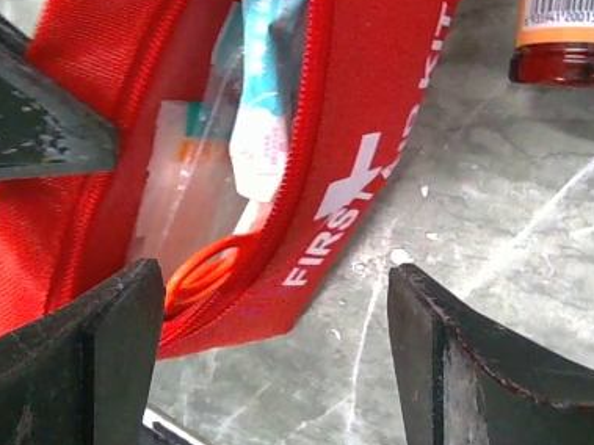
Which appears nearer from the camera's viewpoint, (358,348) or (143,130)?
(143,130)

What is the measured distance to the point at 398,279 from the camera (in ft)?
0.420

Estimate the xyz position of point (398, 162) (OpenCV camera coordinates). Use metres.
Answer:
(0.039, -0.023, 0.238)

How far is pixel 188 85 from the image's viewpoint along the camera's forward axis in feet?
0.535

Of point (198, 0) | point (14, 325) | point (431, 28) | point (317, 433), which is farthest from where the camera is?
point (317, 433)

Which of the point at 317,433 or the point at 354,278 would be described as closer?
the point at 354,278

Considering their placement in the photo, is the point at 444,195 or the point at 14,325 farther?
the point at 444,195

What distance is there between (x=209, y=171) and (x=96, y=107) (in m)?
0.038

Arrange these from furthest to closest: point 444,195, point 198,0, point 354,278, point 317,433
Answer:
point 317,433 > point 354,278 > point 444,195 > point 198,0

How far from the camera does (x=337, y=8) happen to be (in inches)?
5.34

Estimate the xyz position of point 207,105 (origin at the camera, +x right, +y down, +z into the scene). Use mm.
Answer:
(-25, -32, 170)

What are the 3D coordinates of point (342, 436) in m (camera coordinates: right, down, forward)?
(0.020, 0.095, 0.276)

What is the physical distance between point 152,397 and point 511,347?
0.884ft

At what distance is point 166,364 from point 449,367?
251mm

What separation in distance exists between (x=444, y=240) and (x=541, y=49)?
8.7 cm

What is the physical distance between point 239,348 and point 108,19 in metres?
0.186

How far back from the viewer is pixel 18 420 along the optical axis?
75 millimetres

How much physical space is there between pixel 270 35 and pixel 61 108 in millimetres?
54

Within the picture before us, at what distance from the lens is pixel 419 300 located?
4.38 inches

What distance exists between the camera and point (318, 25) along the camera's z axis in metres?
0.131

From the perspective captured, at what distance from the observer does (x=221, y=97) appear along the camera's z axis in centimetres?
16.8

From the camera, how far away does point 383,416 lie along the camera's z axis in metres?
0.265

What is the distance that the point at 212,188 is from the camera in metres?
0.183
